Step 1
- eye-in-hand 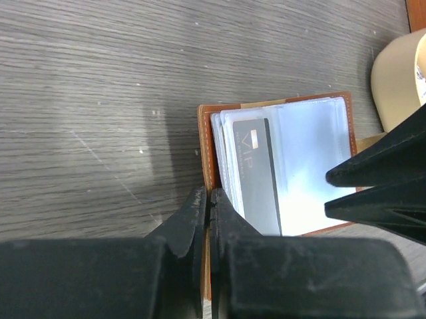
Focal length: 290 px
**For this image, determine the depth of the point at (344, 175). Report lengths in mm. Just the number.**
178

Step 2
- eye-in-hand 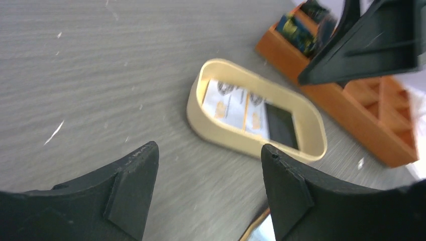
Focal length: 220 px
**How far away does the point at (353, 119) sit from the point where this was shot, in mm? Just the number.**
386

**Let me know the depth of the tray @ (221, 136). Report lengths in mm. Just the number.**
240

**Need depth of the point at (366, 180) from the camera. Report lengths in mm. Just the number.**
360

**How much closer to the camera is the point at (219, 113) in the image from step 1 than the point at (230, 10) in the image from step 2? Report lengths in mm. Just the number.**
297

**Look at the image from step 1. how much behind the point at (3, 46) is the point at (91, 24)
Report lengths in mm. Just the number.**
20

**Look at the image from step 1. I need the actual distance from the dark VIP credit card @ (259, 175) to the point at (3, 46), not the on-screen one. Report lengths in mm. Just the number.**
140

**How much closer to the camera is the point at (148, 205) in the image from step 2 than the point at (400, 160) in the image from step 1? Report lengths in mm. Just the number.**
28

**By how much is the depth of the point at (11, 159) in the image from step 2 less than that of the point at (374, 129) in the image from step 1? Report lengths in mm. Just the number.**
125

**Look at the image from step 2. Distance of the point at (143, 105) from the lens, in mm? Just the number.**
247

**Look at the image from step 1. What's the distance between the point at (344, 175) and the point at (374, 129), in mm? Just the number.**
150

